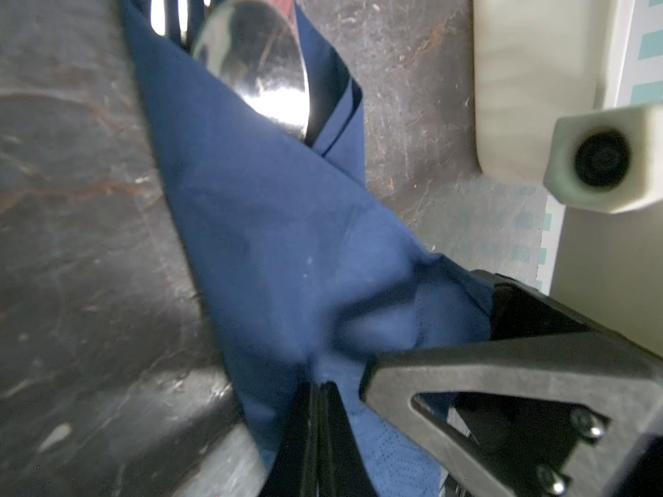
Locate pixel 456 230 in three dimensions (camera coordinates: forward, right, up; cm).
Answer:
(20.8, 9.0, 1.3)

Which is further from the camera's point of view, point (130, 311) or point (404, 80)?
point (404, 80)

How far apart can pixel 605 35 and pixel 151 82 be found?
0.193 meters

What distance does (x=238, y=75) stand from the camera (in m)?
0.067

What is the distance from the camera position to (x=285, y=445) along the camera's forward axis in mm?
67

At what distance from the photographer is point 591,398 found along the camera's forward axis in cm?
8.2

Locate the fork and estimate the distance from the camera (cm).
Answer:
[158,17], 5.8 cm

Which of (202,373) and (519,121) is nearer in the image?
(202,373)

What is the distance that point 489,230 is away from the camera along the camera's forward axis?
264mm

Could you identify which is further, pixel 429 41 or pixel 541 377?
pixel 429 41

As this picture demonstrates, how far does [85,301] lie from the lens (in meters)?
0.058

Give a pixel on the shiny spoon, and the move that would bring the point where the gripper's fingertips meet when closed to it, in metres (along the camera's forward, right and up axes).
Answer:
(261, 73), offset (-0.025, -0.012, 0.091)

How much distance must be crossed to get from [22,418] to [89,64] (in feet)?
0.225

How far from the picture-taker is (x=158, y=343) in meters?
0.071

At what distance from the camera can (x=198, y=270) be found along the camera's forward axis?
7.3 cm

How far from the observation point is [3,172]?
0.047 metres

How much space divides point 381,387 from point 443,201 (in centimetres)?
13.1

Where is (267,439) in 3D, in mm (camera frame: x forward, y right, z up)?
(96, -22, -61)

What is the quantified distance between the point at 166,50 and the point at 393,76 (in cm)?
9.9
